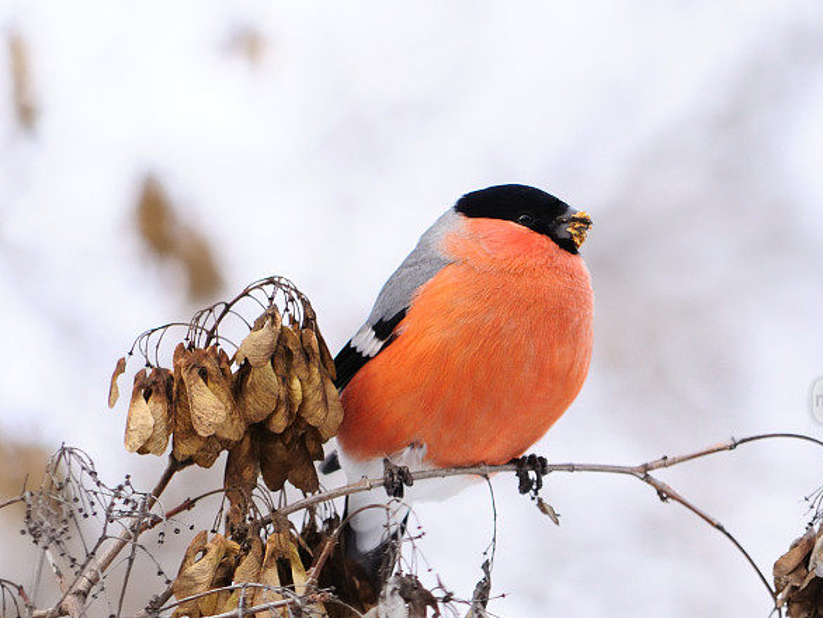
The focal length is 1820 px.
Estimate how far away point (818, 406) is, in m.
0.729
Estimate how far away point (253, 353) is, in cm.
48.3
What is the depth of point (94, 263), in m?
0.674
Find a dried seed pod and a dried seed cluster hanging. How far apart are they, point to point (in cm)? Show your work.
Dried seed pod: at (159, 410), depth ≈ 47.9 cm
Dried seed cluster hanging: at (242, 405), depth ≈ 48.9 cm
Difference across the image ≈ 2.0 cm
Depth difference = 48.9 - 47.9 = 1.0 cm
Total distance = sqrt(difference across the image^2 + depth difference^2) = sqrt(2.0^2 + 1.0^2) = 2.2 cm
